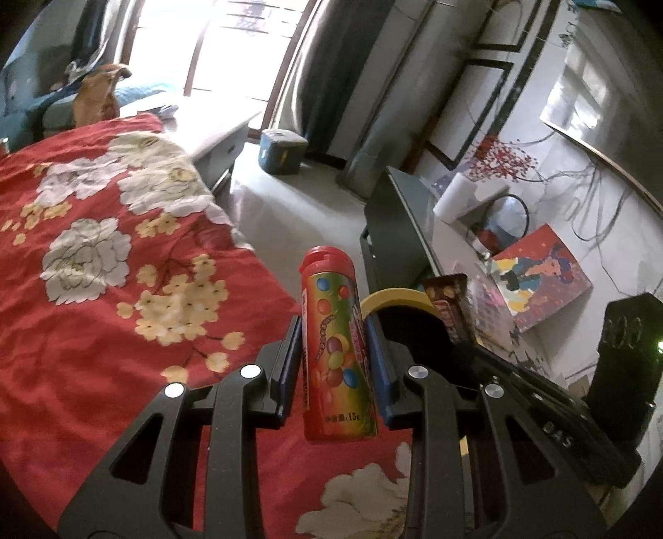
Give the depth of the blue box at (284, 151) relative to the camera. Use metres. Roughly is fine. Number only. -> 1.49
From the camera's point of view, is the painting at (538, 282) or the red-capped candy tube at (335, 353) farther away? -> painting
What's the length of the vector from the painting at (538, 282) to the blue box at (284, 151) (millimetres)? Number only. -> 1515
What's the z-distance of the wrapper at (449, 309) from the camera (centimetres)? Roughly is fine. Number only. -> 15
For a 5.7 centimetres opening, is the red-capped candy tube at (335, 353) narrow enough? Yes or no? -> yes
